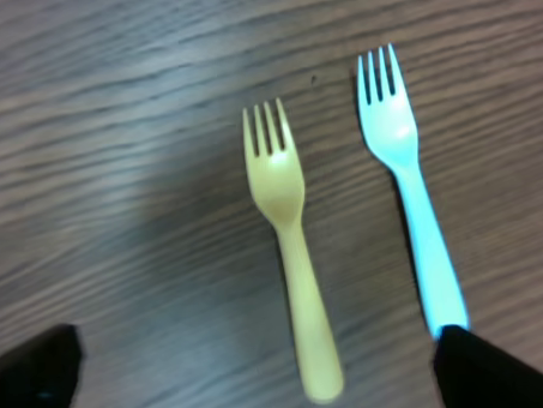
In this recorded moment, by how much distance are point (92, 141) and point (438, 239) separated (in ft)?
0.568

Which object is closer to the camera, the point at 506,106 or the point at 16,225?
the point at 16,225

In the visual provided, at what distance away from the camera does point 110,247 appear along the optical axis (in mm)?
184

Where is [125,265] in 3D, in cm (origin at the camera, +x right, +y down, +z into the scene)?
(-7.2, 3.0, 18.7)

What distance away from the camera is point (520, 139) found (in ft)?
0.675

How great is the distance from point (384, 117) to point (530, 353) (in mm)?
170

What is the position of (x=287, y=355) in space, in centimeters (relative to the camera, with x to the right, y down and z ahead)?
(0.8, 8.2, 21.0)

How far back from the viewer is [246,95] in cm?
18.0

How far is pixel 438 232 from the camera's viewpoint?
198 mm

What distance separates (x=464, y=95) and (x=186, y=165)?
14.1cm

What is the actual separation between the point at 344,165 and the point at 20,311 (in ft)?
0.573

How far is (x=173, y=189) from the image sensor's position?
0.601 ft

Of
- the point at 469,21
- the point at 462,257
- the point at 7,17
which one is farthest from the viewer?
the point at 462,257

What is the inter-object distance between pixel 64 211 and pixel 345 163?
0.137 metres

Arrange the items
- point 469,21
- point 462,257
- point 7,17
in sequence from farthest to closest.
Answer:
point 462,257
point 469,21
point 7,17

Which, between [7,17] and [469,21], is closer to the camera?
[7,17]

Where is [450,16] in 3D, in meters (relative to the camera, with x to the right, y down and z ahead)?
(0.084, -0.089, 0.187)

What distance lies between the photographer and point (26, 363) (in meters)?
0.072

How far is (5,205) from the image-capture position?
173 mm

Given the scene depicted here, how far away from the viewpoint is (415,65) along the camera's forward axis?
190 mm

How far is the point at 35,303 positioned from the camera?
18.4 centimetres

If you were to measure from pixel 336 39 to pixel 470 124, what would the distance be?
0.266 feet

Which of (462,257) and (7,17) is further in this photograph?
(462,257)
